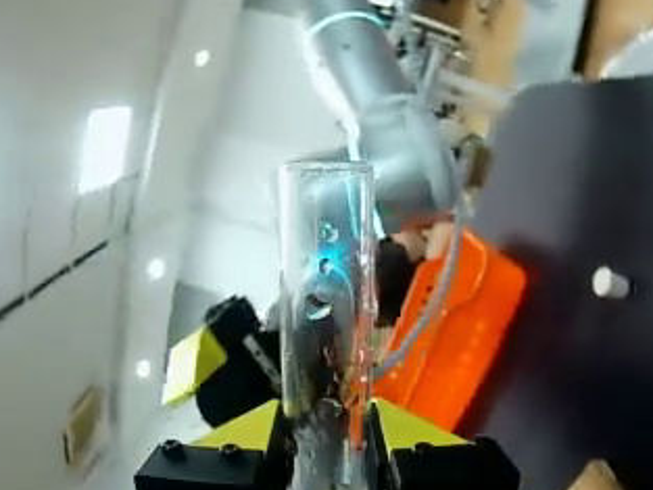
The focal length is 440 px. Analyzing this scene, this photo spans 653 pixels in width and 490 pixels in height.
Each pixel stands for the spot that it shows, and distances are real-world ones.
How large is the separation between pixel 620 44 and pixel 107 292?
418.9 cm

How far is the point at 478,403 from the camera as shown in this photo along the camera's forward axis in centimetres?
49.1

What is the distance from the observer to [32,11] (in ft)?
5.388

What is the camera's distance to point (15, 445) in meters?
2.405

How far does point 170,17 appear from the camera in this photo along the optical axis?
3.275 m

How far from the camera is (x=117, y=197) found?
3454 millimetres

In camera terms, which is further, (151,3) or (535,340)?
(151,3)

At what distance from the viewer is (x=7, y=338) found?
7.303 ft

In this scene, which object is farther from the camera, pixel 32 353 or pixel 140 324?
pixel 140 324

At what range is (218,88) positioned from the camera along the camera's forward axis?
5053mm

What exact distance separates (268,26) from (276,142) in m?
1.468

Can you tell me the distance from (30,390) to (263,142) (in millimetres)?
3791

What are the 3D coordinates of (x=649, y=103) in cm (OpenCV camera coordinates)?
(29.1, -12.6, 30.6)

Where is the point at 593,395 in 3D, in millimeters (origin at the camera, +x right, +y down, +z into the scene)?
(218, 123, 299)

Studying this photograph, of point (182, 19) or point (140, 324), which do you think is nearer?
point (182, 19)

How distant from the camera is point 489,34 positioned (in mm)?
3313

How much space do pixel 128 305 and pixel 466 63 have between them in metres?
4.096

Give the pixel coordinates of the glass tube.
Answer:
[326, 322]
